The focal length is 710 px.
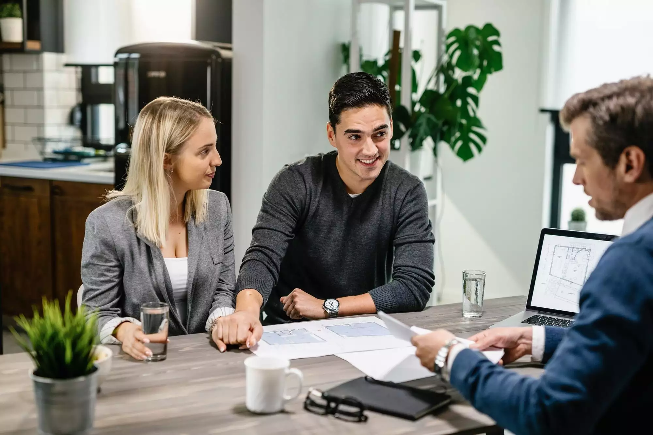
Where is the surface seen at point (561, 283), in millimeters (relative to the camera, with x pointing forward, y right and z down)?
(1951, 643, 181)

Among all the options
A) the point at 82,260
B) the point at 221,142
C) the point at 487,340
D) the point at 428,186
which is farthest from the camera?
the point at 428,186

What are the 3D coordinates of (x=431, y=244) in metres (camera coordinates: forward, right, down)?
(2.22, 0.33, 0.08)

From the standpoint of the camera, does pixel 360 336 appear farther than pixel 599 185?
Yes

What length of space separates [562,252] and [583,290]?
2.98 feet

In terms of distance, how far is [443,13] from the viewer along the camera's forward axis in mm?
3895

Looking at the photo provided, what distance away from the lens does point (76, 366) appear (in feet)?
3.84

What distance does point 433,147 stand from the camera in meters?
4.24

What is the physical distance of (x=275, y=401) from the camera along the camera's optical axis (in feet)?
4.16

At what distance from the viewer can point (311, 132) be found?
3.74m

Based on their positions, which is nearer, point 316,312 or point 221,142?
point 316,312

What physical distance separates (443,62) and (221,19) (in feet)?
4.08

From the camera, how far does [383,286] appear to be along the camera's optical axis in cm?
204

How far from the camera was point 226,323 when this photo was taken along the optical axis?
1636 millimetres

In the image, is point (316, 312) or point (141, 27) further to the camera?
point (141, 27)

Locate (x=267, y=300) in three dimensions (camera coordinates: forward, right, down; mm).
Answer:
(2236, -184, 261)

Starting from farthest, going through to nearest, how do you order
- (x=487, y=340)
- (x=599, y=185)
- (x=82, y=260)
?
(x=82, y=260) → (x=487, y=340) → (x=599, y=185)

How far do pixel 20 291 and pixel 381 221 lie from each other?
292cm

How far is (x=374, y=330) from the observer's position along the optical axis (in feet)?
5.86

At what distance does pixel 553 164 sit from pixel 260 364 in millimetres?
3384

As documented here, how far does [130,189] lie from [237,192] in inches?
63.1

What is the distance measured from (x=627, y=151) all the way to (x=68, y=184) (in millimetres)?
3512

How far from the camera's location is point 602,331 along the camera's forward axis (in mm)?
1037
